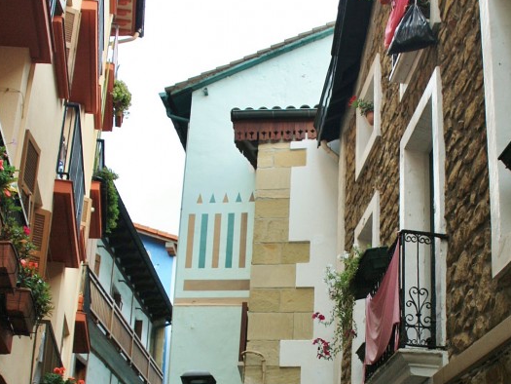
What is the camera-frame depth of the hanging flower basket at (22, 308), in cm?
695.7
